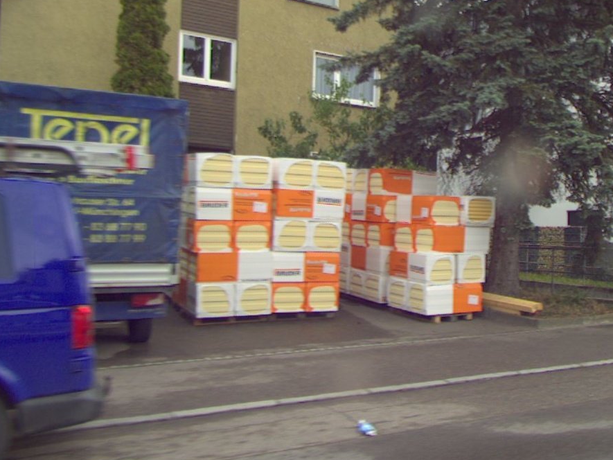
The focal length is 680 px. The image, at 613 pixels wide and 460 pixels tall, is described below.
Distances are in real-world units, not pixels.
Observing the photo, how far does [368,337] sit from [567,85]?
5279 mm

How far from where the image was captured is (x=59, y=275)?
15.2 feet

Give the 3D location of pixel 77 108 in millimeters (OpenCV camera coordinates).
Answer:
(-2503, -1290, 7770)

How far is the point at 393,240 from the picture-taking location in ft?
40.4

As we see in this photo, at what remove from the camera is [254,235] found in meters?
10.9

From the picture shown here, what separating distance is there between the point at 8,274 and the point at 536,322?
8439 millimetres

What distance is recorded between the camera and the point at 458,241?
1158 centimetres

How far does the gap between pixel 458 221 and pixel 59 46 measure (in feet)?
34.7

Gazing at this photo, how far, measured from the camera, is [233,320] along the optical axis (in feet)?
35.1

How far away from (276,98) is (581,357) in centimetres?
1258

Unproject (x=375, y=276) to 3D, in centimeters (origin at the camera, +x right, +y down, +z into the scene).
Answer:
(129, 84, 1260)

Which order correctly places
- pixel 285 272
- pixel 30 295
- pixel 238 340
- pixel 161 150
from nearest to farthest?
pixel 30 295 < pixel 161 150 < pixel 238 340 < pixel 285 272

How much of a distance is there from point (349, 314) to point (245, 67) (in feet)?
31.3

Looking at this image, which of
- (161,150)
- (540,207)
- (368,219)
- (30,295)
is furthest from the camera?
(540,207)

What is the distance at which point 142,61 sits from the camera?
15448mm

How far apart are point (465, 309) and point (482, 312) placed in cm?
32

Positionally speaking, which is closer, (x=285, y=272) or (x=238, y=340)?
(x=238, y=340)

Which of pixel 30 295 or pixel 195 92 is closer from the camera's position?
pixel 30 295

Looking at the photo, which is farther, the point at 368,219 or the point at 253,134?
the point at 253,134

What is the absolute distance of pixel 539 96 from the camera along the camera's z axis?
35.1ft

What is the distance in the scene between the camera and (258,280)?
11.0 metres

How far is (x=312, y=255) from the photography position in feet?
37.3

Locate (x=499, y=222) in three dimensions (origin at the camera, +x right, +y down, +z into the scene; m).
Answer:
(3.34, -0.12, 11.54)
